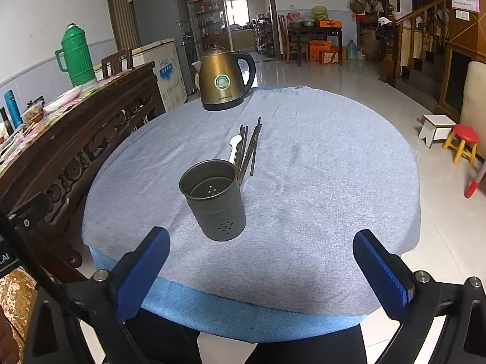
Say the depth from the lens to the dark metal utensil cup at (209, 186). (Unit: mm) 308 millimetres
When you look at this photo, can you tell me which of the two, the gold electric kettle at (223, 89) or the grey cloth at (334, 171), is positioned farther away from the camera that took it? the gold electric kettle
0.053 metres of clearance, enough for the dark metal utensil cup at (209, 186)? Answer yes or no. no
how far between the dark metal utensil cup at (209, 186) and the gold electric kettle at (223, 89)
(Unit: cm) 49 centimetres
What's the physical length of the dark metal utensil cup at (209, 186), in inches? 5 inches
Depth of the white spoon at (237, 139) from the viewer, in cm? 56 centimetres
